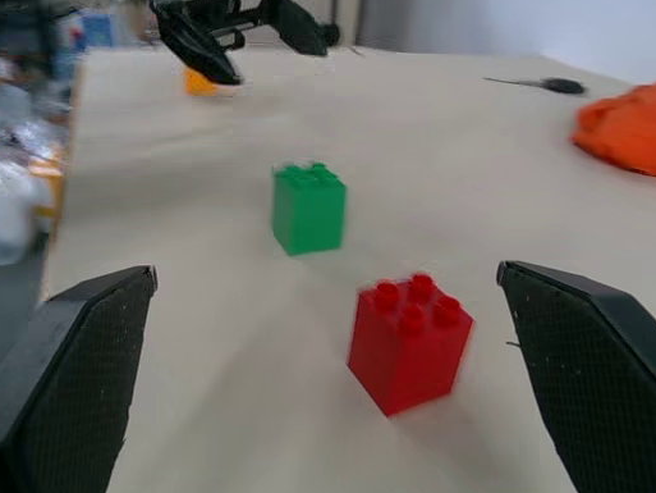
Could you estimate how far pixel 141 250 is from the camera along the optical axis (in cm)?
26.1

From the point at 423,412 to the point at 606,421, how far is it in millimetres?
117

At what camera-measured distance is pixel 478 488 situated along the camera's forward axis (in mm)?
156

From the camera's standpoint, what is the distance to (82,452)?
67mm

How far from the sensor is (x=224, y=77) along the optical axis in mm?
339

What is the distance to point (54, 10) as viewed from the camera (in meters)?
0.344

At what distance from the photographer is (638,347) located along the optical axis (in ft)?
0.224

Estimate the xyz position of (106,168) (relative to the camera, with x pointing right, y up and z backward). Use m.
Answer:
(-0.152, 0.054, -0.340)

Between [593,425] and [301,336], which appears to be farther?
[301,336]

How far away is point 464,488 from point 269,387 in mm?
74

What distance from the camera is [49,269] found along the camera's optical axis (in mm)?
238

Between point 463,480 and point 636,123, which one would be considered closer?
point 463,480

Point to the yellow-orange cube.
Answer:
(201,83)

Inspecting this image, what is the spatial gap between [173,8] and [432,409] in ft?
0.950

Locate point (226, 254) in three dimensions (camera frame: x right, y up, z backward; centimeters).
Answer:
(-5.3, -0.4, -26.5)

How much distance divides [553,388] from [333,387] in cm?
11.4

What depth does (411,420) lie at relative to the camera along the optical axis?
0.180 meters

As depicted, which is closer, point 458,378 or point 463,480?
point 463,480
